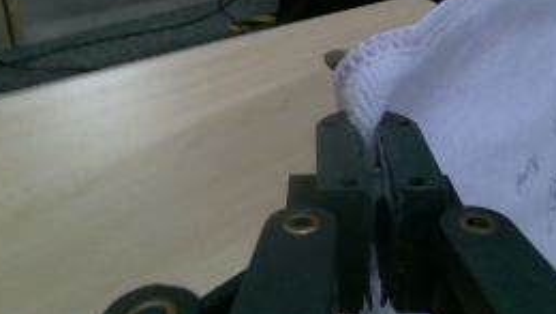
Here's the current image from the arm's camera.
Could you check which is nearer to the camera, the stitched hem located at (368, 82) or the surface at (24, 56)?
stitched hem located at (368, 82)

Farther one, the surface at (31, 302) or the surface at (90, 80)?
surface at (90, 80)

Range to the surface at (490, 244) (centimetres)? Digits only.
6.5

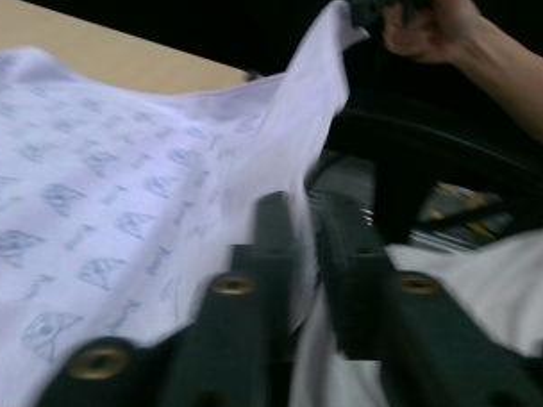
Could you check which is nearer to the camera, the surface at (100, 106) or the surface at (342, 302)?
surface at (342, 302)

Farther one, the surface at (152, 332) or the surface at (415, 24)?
surface at (415, 24)

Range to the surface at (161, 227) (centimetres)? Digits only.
31.5

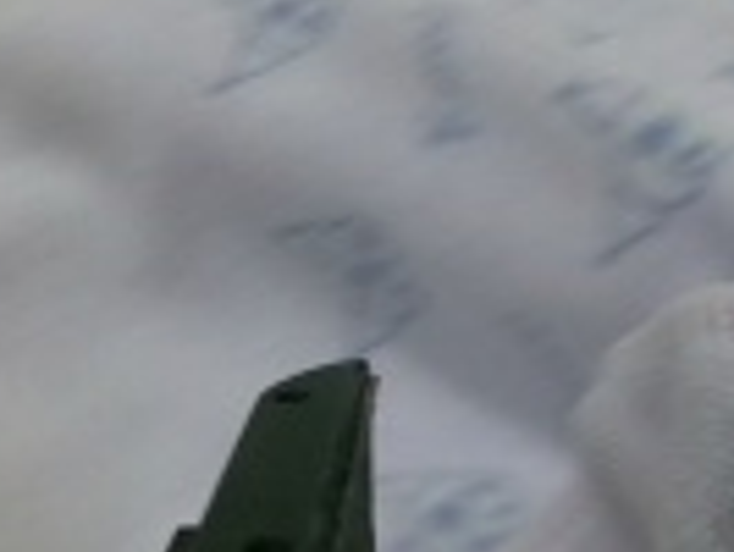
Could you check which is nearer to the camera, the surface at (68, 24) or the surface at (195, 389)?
surface at (195, 389)

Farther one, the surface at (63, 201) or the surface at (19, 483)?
surface at (63, 201)

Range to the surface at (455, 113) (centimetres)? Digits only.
21.5

